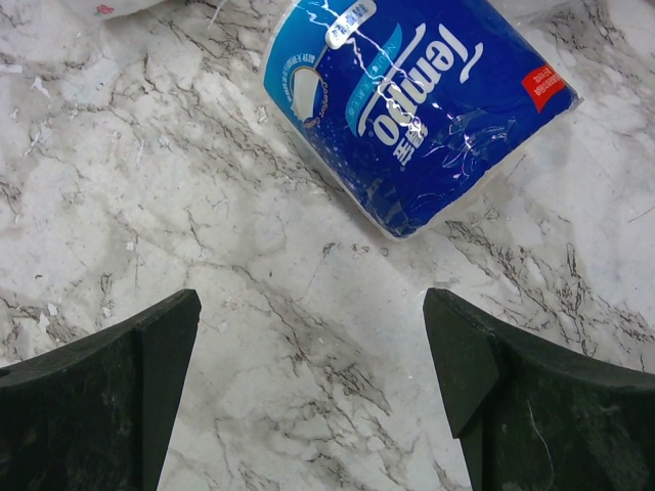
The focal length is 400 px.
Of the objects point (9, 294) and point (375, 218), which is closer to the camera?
point (375, 218)

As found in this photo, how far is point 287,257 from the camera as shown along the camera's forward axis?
261 mm

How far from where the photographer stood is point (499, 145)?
0.516ft

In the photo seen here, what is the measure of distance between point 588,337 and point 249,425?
0.722ft

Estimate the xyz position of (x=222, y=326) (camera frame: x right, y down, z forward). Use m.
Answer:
(-0.069, 0.051, 0.260)

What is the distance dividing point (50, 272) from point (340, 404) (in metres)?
0.212

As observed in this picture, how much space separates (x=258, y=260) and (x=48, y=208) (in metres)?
0.150

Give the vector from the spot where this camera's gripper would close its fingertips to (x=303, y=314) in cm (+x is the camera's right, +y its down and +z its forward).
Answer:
(-1.0, 2.5, 10.9)

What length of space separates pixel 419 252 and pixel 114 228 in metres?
0.202

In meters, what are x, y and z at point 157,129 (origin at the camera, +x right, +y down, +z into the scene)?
(-0.116, -0.080, 0.270)

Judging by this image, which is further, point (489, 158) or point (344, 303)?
point (344, 303)

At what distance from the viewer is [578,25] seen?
0.259 metres

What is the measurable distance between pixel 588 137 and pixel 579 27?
2.89 inches

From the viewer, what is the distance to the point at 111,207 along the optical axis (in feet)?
0.883

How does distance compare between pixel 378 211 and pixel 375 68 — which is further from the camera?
pixel 378 211

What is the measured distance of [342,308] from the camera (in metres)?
0.257

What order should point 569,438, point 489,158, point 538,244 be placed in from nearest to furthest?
1. point 569,438
2. point 489,158
3. point 538,244

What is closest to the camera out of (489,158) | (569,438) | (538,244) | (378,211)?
(569,438)

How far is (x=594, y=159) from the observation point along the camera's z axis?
0.254 m

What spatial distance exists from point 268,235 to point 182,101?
0.358 ft

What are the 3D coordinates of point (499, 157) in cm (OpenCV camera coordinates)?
(6.7, -3.6, 15.8)

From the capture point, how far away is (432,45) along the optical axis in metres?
0.159

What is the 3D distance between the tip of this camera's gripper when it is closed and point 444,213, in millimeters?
68

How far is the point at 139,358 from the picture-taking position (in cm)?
10.1

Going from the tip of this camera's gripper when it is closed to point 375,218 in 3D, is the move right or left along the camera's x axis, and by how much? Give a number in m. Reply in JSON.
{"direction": "right", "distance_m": 0.029}

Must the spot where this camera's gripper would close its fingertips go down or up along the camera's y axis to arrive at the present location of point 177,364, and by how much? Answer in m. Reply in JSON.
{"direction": "down", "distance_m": 0.019}

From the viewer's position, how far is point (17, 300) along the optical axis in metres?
0.269
